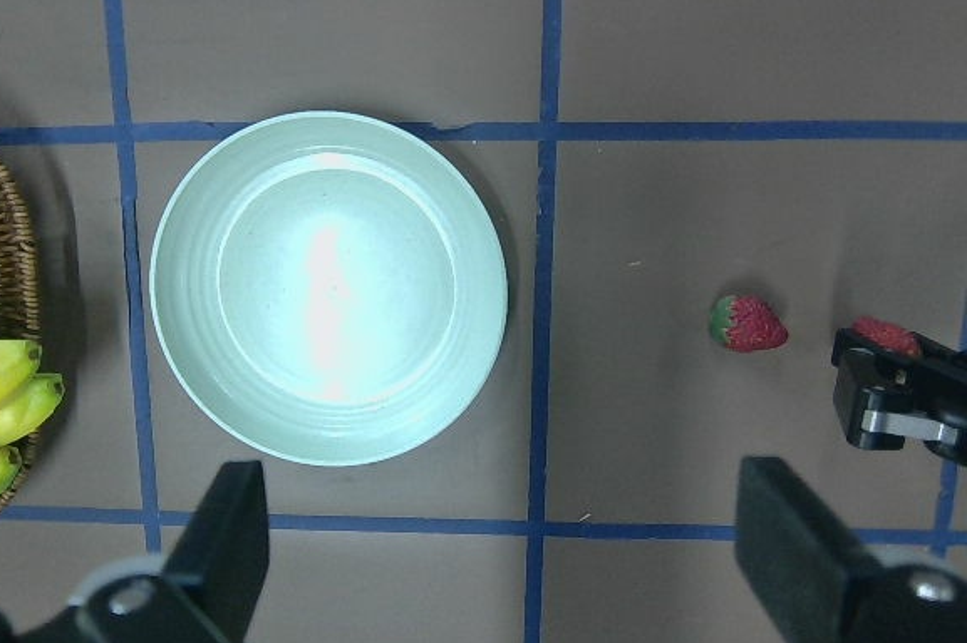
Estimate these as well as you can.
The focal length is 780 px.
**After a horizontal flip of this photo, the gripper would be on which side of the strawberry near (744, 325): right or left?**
right

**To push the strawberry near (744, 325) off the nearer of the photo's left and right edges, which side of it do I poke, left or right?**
left

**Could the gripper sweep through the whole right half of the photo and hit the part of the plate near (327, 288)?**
no

